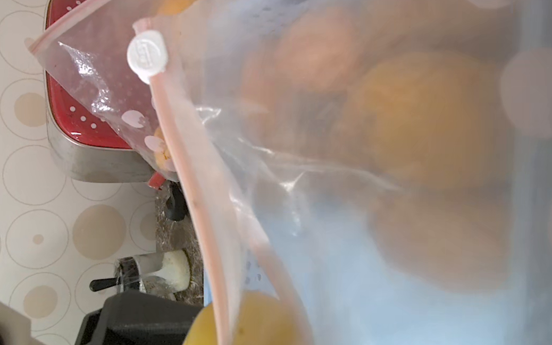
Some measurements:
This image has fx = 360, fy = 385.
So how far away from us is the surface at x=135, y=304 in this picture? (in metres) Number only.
0.172

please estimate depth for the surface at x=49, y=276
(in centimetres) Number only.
61.7

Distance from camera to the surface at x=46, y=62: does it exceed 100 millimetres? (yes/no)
Yes.

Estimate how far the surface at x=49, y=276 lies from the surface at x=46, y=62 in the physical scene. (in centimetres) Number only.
47.8

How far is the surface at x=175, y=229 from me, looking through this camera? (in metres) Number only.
0.604

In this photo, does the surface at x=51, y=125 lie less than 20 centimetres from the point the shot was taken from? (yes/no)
No.

